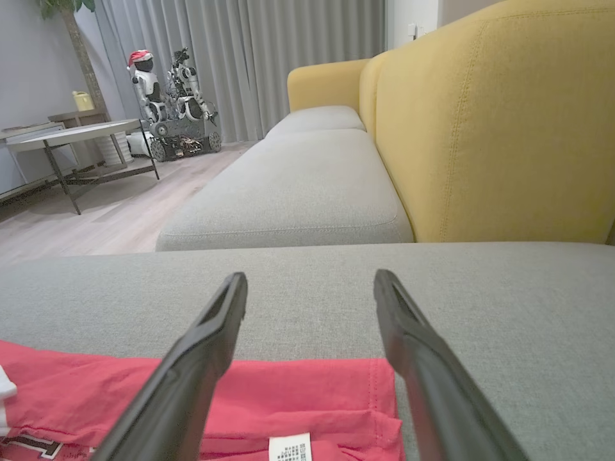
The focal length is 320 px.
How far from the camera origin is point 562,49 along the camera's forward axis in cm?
42.2

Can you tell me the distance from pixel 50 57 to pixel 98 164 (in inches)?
37.83

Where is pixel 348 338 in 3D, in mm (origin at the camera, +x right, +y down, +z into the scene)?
(37, 98, 280)

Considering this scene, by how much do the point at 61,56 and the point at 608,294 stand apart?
3999 millimetres

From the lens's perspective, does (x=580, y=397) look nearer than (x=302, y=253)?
Yes

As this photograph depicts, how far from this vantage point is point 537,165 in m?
0.477

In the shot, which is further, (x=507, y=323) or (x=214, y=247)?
(x=214, y=247)

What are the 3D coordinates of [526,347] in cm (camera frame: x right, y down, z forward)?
(18.5, 9.9, 25.6)

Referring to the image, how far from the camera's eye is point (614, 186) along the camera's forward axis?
0.484 meters

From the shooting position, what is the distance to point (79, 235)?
5.327ft

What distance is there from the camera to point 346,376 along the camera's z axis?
0.217m

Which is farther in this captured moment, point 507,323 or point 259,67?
point 259,67

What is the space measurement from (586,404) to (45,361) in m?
0.437

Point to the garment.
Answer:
(292, 396)

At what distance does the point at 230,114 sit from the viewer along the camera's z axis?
3.734 m

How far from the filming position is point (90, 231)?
1.660 m

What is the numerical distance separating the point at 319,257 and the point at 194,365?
1.213ft

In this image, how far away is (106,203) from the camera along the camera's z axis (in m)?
2.092
